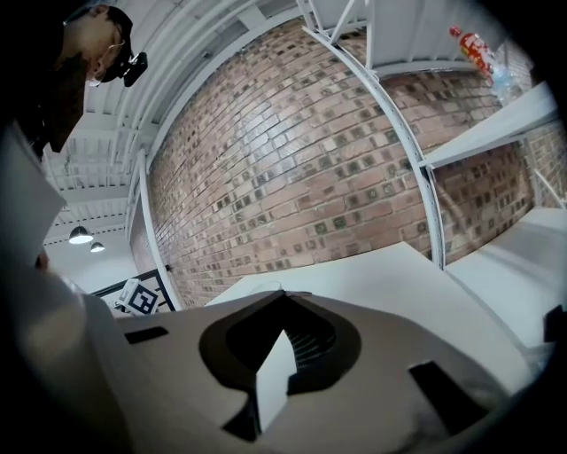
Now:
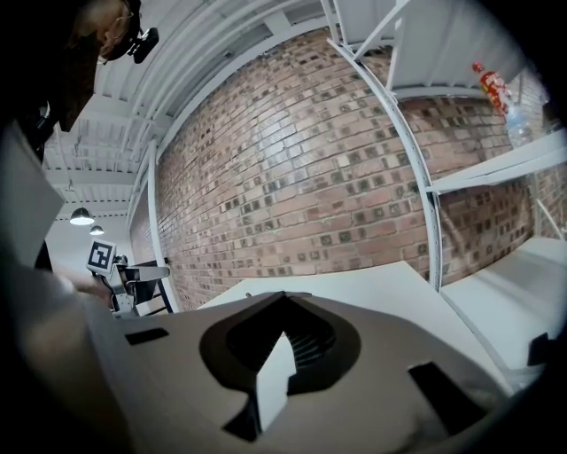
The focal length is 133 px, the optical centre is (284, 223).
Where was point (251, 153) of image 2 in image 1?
[236, 149]
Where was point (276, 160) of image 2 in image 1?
[262, 152]
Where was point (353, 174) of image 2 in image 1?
[341, 157]
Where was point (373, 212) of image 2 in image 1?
[366, 194]
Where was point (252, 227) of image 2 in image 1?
[246, 223]
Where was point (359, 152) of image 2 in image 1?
[345, 134]
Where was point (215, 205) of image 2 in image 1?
[208, 205]
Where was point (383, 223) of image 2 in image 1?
[377, 204]
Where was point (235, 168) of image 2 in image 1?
[223, 166]
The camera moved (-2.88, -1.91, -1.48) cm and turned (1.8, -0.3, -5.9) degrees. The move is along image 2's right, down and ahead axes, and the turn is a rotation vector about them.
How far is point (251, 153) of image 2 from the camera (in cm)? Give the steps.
In image 1: (236, 149)
Lens distortion: too large to triangulate
Estimated depth: about 68.0 cm
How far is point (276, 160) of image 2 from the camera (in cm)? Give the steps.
In image 1: (262, 152)
Lens distortion: too large to triangulate
Estimated depth: about 61.8 cm
